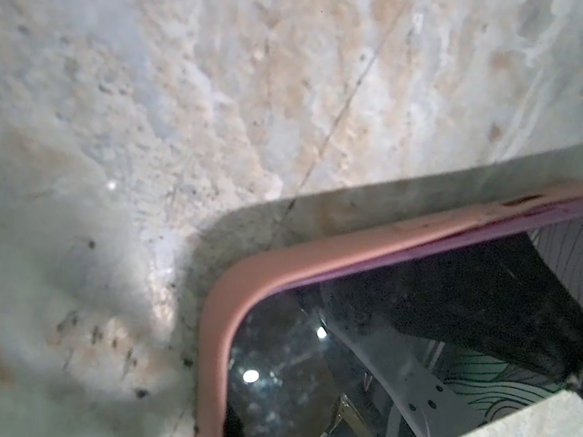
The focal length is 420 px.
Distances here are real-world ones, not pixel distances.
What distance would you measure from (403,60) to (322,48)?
22 millimetres

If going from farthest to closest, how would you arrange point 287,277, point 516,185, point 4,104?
point 516,185, point 287,277, point 4,104

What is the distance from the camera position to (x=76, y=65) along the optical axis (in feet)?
0.195

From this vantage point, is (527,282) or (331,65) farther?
(527,282)

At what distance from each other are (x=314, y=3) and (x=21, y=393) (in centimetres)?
8.5

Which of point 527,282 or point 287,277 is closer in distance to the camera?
point 287,277

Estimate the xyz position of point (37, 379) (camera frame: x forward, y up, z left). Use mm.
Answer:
(70, -28, 47)

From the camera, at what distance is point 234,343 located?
0.081m

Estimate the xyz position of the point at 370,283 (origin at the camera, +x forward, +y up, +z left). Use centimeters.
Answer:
(9.6, -1.3, -1.6)

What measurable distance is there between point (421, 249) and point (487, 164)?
1.61 inches

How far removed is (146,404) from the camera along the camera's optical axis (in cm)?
8.6

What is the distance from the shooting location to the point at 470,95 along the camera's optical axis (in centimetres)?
11.6

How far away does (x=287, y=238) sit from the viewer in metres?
0.095

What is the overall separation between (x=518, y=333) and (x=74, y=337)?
0.414 ft

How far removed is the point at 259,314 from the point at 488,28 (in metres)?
0.083

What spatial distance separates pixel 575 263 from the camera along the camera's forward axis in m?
0.145

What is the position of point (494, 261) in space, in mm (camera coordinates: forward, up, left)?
(120, -11, -49)

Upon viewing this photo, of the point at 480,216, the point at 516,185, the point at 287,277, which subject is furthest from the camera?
the point at 516,185

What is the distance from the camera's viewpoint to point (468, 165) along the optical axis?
0.411ft

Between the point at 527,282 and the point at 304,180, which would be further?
the point at 527,282

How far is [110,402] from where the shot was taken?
80mm

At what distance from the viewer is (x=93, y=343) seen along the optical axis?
7.4 centimetres

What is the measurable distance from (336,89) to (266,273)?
1.48 inches
